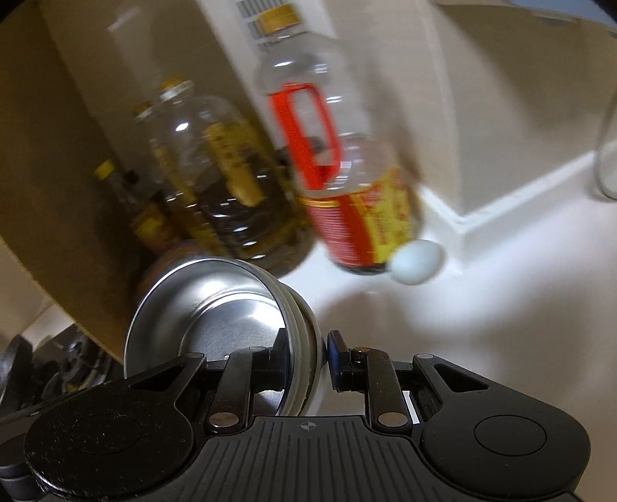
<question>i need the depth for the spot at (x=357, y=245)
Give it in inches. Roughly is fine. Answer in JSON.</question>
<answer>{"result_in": 12}</answer>
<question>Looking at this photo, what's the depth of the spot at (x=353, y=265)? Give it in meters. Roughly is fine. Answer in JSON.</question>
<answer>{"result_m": 0.33}</answer>
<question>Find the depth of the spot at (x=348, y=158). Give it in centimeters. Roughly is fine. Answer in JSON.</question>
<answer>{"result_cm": 25}</answer>
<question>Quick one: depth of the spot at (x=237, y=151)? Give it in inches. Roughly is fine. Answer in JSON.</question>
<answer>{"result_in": 11}</answer>
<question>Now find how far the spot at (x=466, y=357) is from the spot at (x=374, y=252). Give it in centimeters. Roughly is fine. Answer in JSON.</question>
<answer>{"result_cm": 15}</answer>
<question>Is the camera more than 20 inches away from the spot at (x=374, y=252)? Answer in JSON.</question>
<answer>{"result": false}</answer>
